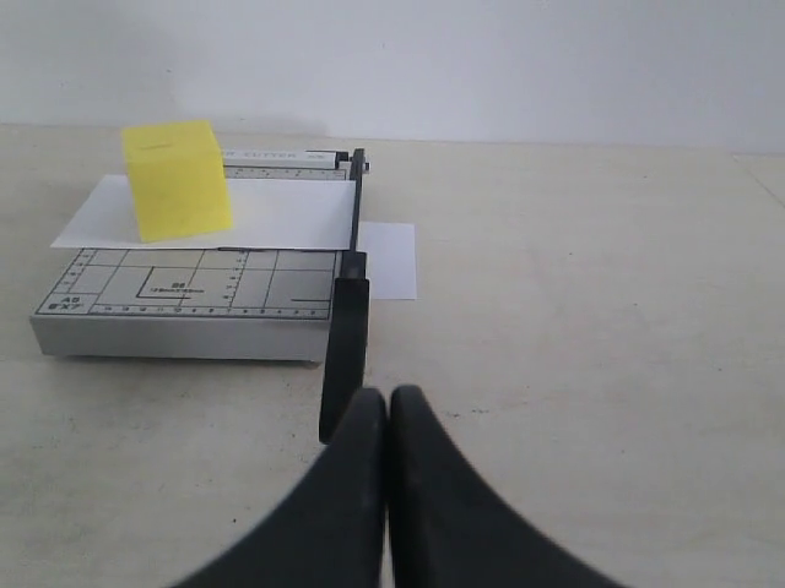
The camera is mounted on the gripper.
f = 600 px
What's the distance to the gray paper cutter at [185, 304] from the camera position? Roughly 37 centimetres.
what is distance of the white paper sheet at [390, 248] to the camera Looks like 50 centimetres.
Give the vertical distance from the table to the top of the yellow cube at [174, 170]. It reaches 10 centimetres.
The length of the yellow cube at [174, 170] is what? Maybe 8 centimetres.
